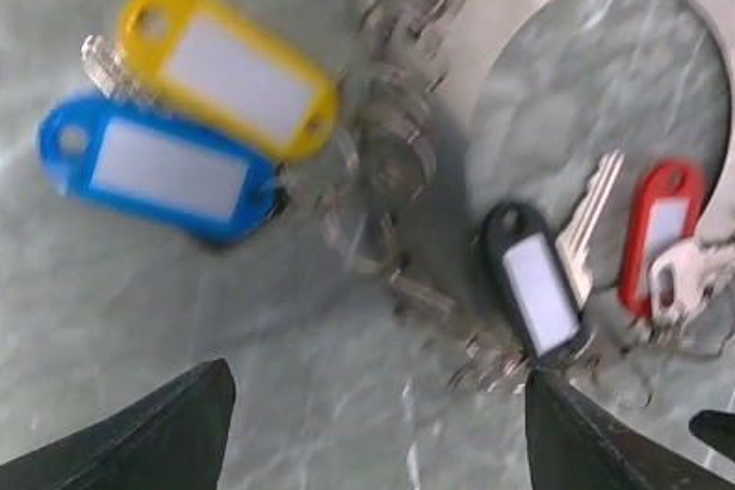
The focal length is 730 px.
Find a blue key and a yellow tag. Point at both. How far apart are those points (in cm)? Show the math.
Blue key: at (153, 166), depth ≈ 15.5 cm
Yellow tag: at (190, 47), depth ≈ 15.0 cm
Difference across the image ≈ 2.5 cm
Depth difference = 15.5 - 15.0 = 0.5 cm
Total distance = sqrt(difference across the image^2 + depth difference^2) = sqrt(2.5^2 + 0.5^2) = 2.5 cm
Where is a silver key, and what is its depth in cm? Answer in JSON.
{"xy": [574, 242], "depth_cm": 20.6}
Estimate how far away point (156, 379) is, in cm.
17.5
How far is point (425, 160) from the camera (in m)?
0.181
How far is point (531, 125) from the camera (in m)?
0.190
